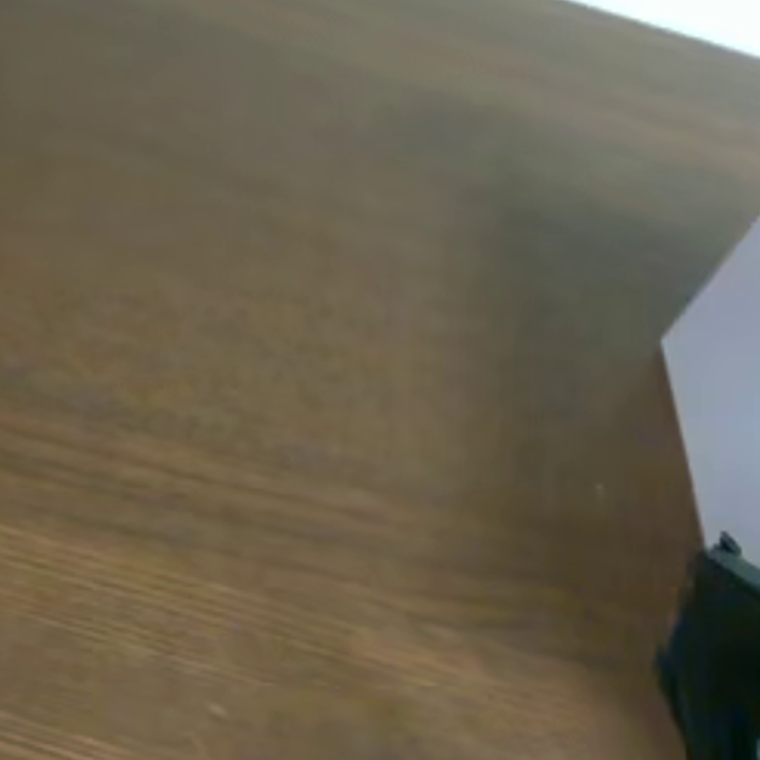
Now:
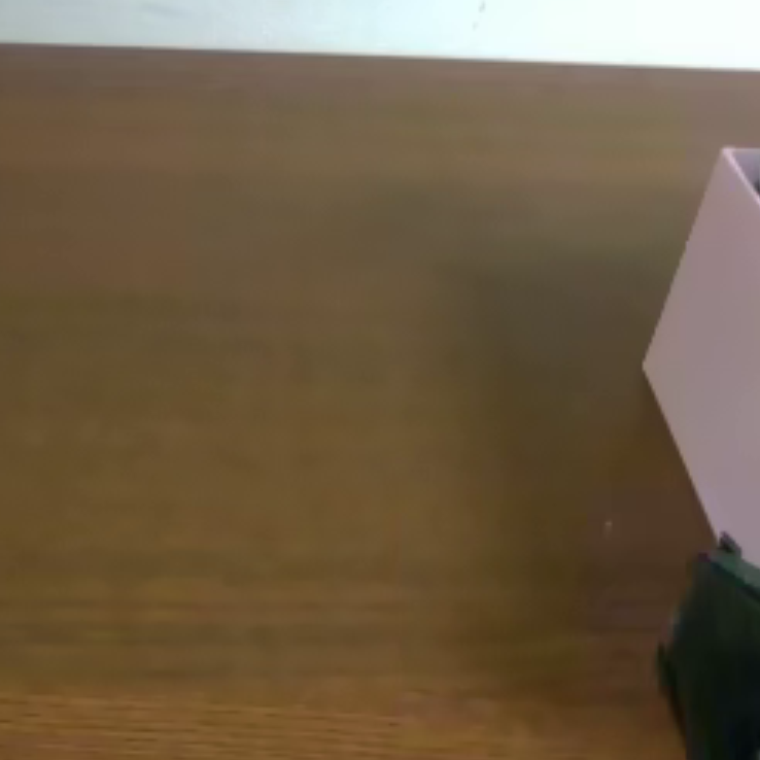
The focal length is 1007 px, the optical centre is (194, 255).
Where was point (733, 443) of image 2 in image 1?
[746, 436]
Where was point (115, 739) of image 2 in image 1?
[65, 583]
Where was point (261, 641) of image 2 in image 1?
[230, 519]
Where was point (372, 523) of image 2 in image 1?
[363, 430]
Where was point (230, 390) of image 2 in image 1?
[243, 263]
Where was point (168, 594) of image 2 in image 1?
[144, 452]
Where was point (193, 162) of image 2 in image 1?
[245, 23]
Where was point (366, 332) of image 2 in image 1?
[391, 238]
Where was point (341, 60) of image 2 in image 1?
out of view
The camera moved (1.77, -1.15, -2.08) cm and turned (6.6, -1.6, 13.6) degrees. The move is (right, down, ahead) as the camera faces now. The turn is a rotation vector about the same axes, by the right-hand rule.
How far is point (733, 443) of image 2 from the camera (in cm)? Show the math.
In image 1: (746, 436)
Lens distortion: small
Without the rotation = (746, 436) rotated by (-6.6, 1.6, -13.6) degrees = (837, 416)
Disparity in x = 837 - 733 = 104 px
Pixels from centre = 837 - 194 = 643 px
Depth = (focal length * move right - pixels from centre * move ahead) / disparity = (1007 * 1.77 - 643 * (-2.08)) / 104 = (1782.39 - (-1337.44)) / 104 = 3119.83 / 104 = 30.0 cm
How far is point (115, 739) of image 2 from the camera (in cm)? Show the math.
In image 1: (65, 583)
Lens distortion: small
Without the rotation = (65, 583) rotated by (-6.6, 1.6, -13.6) degrees = (186, 734)
Disparity in x = 186 - 115 = 71 px
Pixels from centre = 186 - 194 = -8 px
Depth = (focal length * move right - pixels from centre * move ahead) / disparity = (1007 * 1.77 - (-8) * (-2.08)) / 71 = (1782.39 - 16.64) / 71 = 1765.75 / 71 = 24.9 cm
